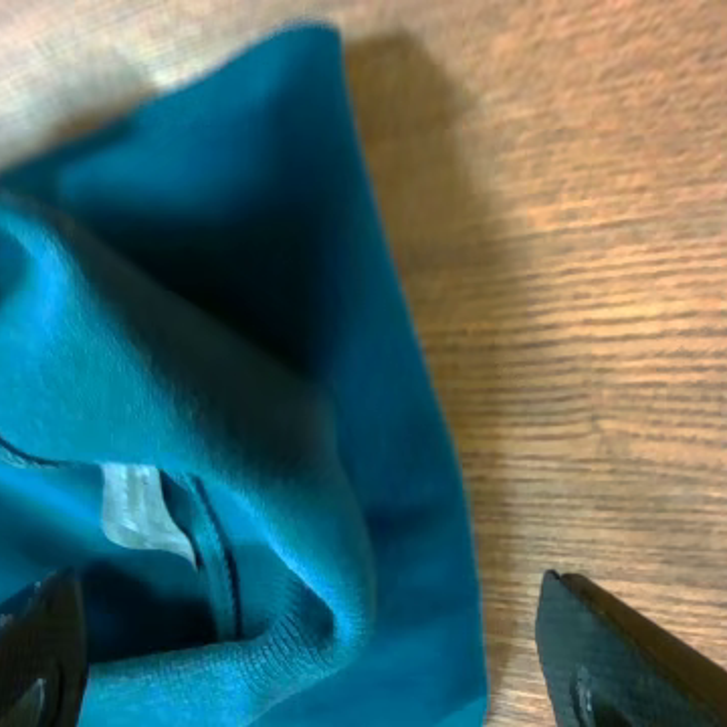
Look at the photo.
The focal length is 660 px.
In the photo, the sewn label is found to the left of the gripper.
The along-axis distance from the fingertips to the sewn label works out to 0.048 m.
